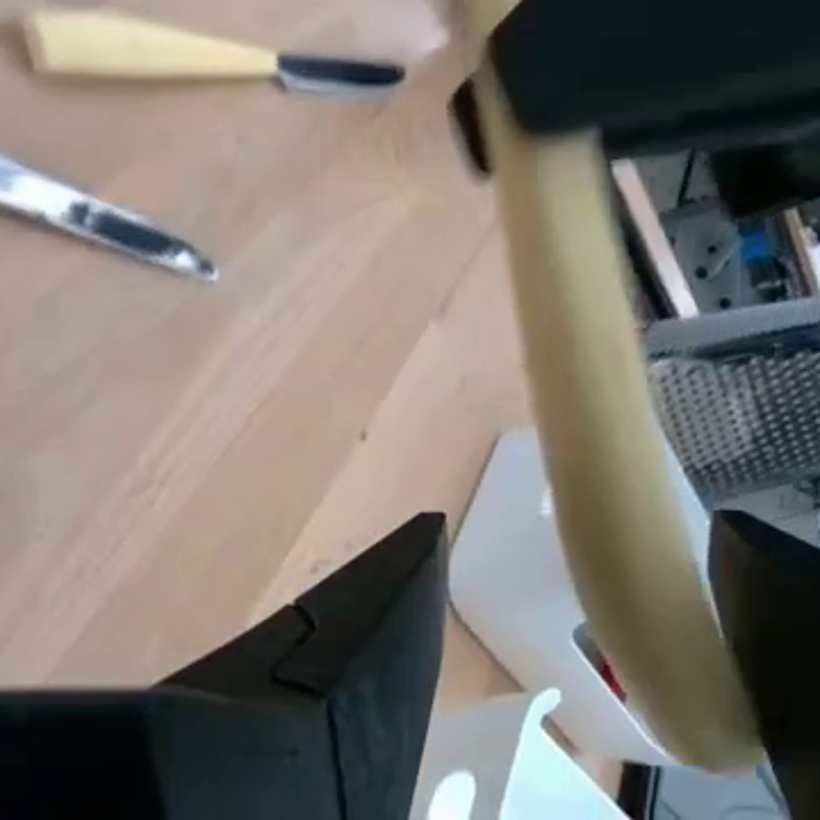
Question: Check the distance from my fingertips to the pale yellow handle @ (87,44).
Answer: Around 25.9 centimetres to the pale yellow handle @ (87,44).

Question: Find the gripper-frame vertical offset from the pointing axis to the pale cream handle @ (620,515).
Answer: Target offset 1.4 centimetres up.

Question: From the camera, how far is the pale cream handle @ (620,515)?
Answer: 8.7 centimetres, roughly.

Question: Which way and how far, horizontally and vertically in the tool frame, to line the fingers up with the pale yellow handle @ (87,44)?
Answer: To center the pale yellow handle @ (87,44) on the tool axis, the gripper moves 15.6 centimetres left and 8.8 centimetres up.

